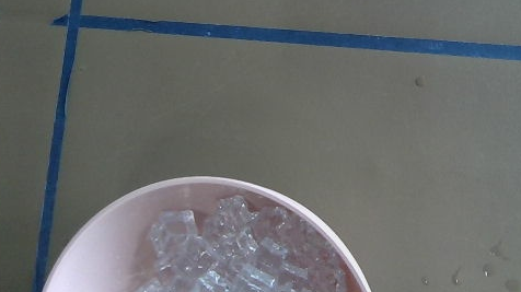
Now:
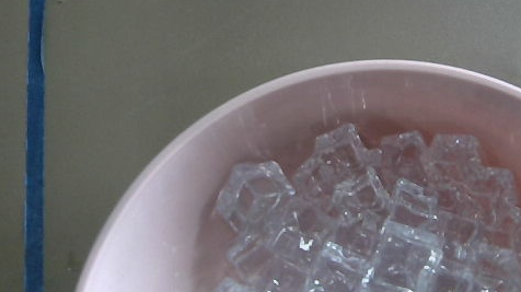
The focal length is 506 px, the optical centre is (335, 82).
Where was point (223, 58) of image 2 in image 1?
[181, 126]
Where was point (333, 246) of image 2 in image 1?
[212, 274]
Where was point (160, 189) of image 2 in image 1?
[102, 227]
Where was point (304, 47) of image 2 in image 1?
[235, 127]
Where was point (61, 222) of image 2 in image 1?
[64, 218]
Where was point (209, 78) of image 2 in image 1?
[169, 138]
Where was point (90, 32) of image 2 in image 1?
[98, 93]
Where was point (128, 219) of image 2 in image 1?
[81, 242]
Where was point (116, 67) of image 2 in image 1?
[111, 120]
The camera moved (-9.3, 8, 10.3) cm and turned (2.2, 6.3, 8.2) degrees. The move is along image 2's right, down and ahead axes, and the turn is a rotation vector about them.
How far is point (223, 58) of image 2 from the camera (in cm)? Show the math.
Same point in image 1: (181, 126)
Lens distortion: small
Without the rotation = (181, 126) rotated by (-2.2, -6.3, -8.2) degrees = (127, 174)
Parallax in y = 174 - 58 = 116 px
Pixels from centre = 174 - 82 = 92 px
Depth = (focal length × move down - pixels from centre × move ahead) / parallax = (506 × 8 - 92 × 10.3) / 116 = (4048 - 947.6) / 116 = 3100.4 / 116 = 26.7 cm
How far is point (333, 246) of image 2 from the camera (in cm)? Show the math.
Same point in image 1: (212, 274)
Lens distortion: small
Without the rotation = (212, 274) rotated by (-2.2, -6.3, -8.2) degrees = (181, 323)
Parallax in x = 181 - 333 = -152 px
Pixels from centre = 181 - 335 = -154 px
Depth = (focal length × move right - pixels from centre × move ahead) / parallax = (506 × (-9.3) - (-154) × 10.3) / (-152) = (-4705.8 - (-1586.2)) / (-152) = -3119.6 / (-152) = 20.5 cm
